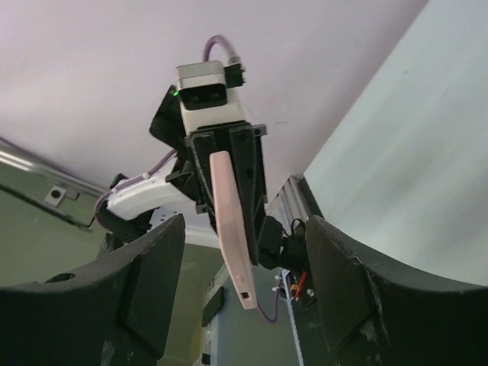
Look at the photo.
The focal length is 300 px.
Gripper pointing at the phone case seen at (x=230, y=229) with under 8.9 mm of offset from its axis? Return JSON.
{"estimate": false}

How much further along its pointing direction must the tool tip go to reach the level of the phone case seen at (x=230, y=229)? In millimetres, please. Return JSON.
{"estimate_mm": 6}

